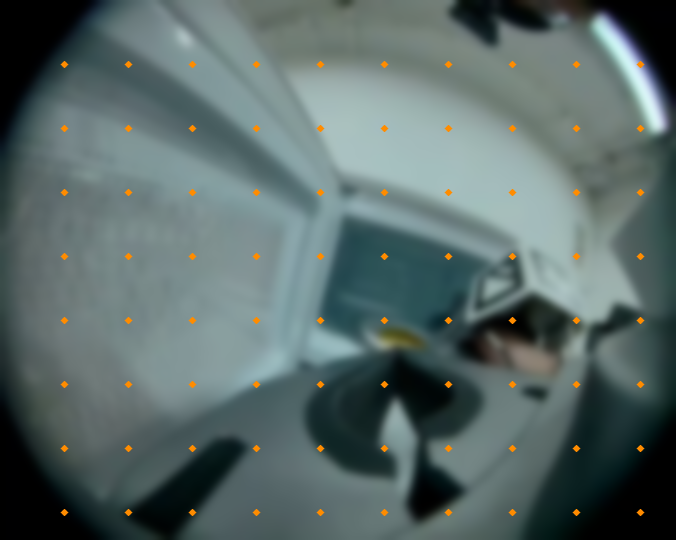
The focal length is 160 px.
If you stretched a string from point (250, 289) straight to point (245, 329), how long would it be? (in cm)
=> approx. 3.0 centimeters
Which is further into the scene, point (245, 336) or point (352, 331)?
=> point (352, 331)
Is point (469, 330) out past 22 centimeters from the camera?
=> nope
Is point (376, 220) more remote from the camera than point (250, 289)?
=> yep
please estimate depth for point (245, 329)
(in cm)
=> approx. 9.8 centimeters
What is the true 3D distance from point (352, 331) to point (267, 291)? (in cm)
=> approx. 20.3 centimeters
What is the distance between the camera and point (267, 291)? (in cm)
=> approx. 11.5 centimeters
